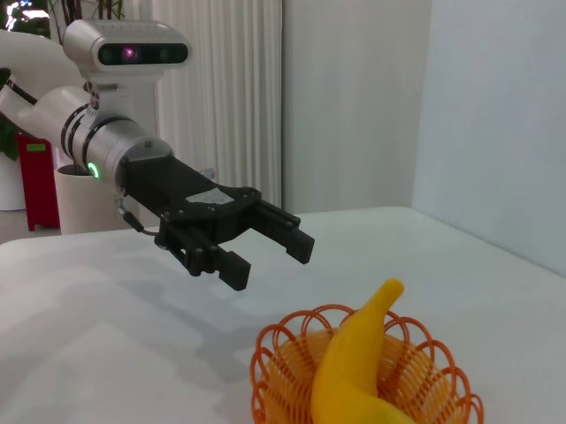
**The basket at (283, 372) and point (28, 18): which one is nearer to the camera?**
basket at (283, 372)

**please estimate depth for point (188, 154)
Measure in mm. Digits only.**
1914

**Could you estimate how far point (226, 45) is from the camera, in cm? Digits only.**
184.2

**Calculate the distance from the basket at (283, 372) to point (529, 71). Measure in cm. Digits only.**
46.3

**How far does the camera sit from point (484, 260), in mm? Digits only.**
615

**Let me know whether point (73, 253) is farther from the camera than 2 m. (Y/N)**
N

